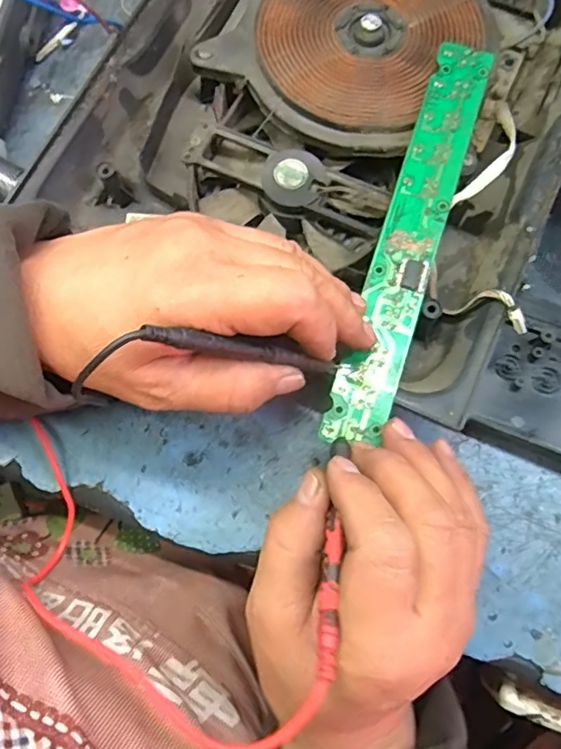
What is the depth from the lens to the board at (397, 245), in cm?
30.1
